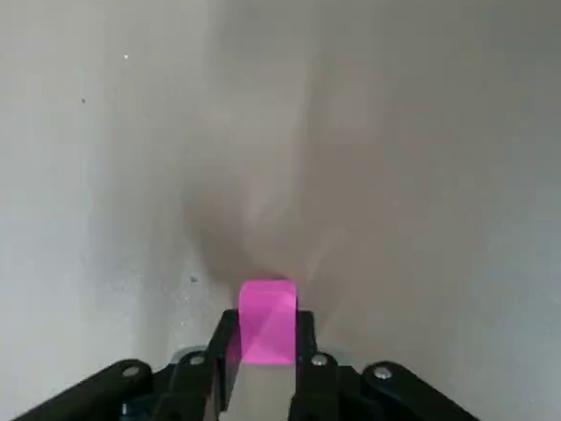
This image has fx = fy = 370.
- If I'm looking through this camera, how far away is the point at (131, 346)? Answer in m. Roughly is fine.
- The point at (131, 346) sits about 0.17 m away.
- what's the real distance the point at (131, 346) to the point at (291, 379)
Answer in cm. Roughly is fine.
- It comes to 8 cm.
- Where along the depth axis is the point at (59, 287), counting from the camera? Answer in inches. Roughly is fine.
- That's 7 in.
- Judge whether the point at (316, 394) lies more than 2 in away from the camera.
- Yes.
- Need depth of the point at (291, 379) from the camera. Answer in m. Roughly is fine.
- Maybe 0.17 m.
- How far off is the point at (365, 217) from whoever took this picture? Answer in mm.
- Roughly 154 mm.
